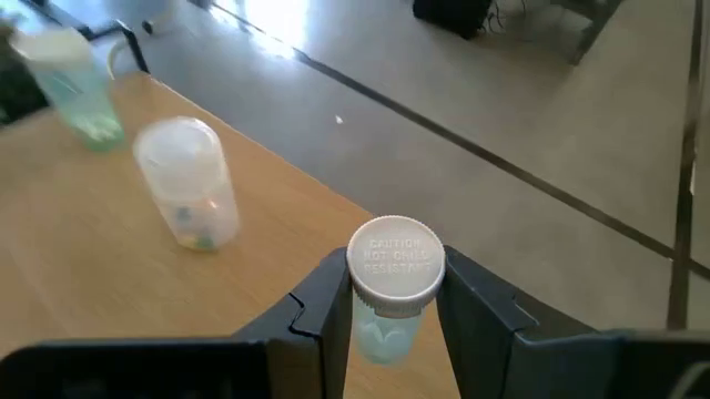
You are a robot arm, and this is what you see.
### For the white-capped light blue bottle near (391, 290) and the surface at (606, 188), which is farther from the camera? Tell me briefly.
The surface at (606, 188), by depth.

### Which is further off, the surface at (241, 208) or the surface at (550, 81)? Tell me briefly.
That would be the surface at (550, 81).

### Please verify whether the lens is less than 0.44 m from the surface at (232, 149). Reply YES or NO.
YES

